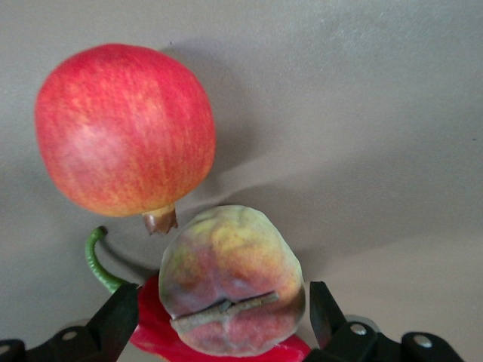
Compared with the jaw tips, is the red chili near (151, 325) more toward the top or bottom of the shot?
Bottom
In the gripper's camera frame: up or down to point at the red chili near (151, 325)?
Down
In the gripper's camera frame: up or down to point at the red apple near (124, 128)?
Up
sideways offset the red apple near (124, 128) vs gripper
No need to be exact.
Left by 3 cm
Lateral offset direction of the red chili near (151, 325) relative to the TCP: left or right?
Left
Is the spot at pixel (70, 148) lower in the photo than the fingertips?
No
